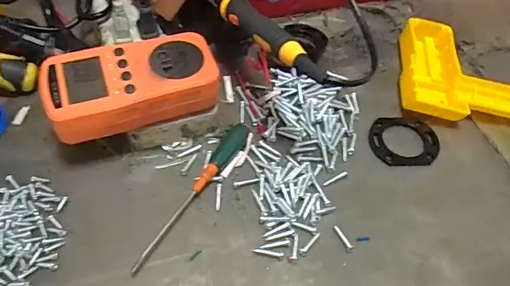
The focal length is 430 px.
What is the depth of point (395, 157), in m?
0.375
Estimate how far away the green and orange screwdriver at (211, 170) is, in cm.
33.1
